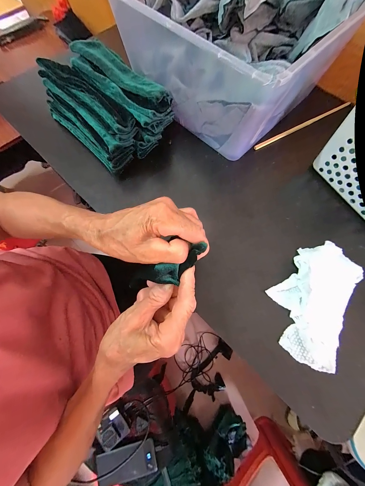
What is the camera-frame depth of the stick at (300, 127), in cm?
34.8
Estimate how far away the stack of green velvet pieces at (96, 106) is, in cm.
30.5
